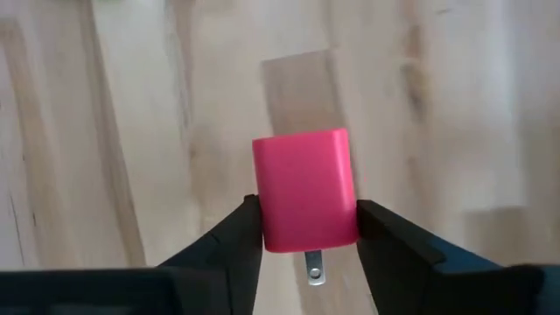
For a two-finger grasp, how wide is the pink cube?
about 3 cm

